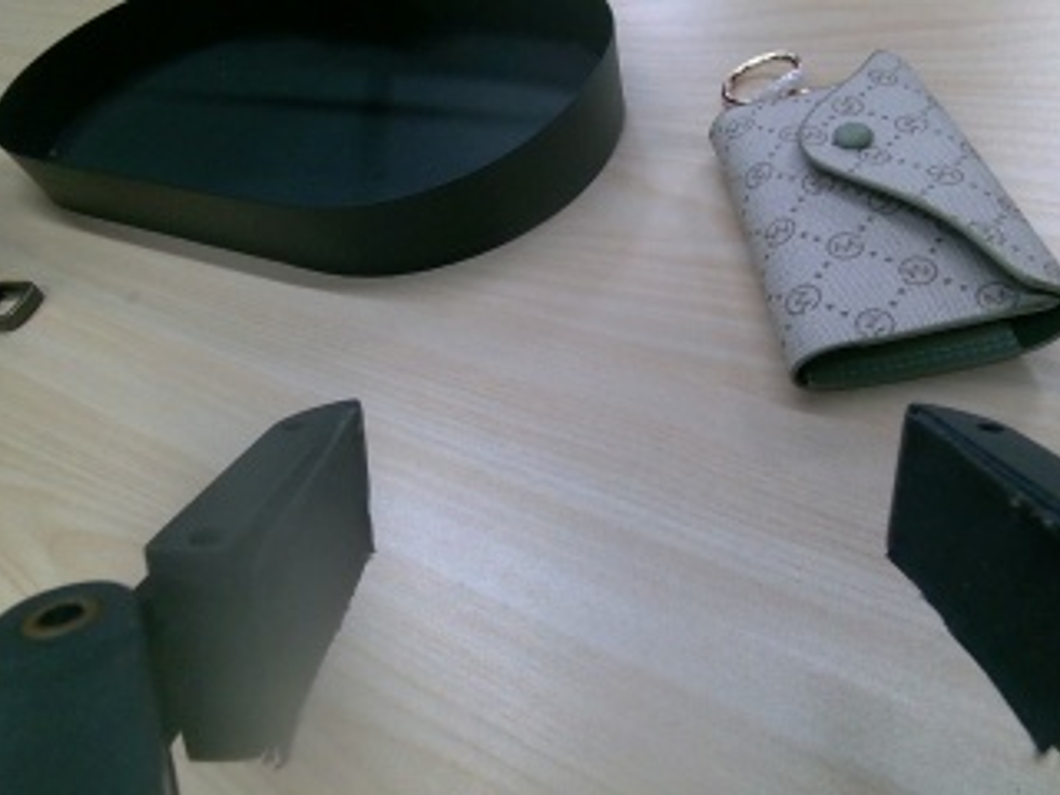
| the grey patterned key pouch at x=919, y=289 grasp width | 6.1 cm |
| the grey patterned key pouch at x=919, y=289 depth estimate | 16.8 cm |
